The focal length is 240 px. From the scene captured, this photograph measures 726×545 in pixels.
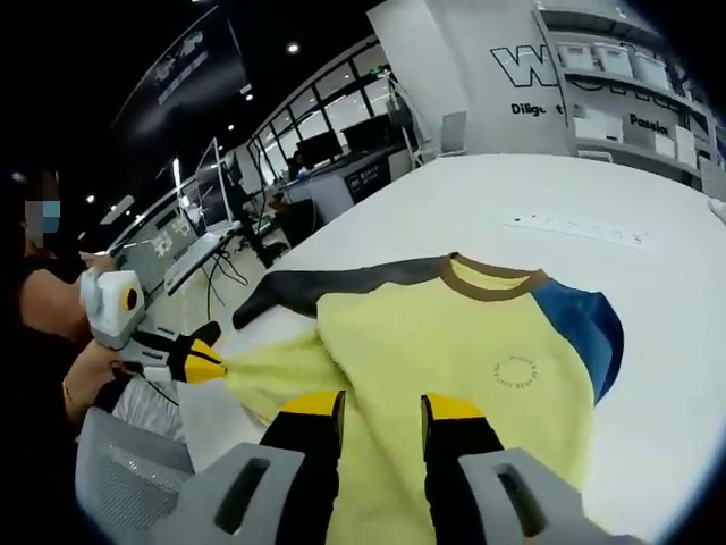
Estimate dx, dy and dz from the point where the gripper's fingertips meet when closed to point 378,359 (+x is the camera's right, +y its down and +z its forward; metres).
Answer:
(-0.009, 0.013, 0.083)

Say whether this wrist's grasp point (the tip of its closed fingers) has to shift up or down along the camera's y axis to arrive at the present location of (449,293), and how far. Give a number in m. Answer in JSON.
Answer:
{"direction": "up", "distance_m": 0.045}

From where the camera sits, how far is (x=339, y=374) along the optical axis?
0.718ft

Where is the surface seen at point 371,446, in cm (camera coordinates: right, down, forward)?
(-0.3, 12.2, 15.0)

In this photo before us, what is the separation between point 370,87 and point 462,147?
2.076 meters

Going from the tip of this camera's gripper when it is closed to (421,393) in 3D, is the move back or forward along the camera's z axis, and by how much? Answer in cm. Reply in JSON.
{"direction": "forward", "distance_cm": 4.5}

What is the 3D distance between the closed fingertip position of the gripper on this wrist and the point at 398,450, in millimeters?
64

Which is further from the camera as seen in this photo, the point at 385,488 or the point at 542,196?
the point at 542,196

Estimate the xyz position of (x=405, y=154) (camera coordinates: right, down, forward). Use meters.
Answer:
(0.308, -1.339, 2.217)

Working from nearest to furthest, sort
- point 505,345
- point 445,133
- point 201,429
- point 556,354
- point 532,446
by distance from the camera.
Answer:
point 532,446 < point 556,354 < point 505,345 < point 201,429 < point 445,133

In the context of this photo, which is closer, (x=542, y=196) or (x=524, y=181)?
(x=542, y=196)

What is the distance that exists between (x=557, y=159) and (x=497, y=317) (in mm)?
617

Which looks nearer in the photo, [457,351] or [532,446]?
[532,446]

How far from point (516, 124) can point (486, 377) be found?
8.268 feet

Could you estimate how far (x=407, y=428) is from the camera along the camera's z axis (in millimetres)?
152

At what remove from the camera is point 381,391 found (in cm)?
18.3

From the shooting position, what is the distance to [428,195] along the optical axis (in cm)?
51.9

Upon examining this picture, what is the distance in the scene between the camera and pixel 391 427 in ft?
0.508

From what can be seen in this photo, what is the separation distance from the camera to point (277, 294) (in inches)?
14.78

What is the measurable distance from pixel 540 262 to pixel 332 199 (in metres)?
2.052

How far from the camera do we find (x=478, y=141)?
6.426 feet

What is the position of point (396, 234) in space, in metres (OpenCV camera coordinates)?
(0.036, -0.087, 0.415)

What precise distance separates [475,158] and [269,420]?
2.824 ft

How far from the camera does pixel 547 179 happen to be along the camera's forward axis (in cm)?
38.1

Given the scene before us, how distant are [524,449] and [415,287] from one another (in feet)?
0.675

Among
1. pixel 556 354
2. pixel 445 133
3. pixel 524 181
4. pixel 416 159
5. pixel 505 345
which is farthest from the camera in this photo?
pixel 416 159

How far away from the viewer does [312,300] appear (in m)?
0.327
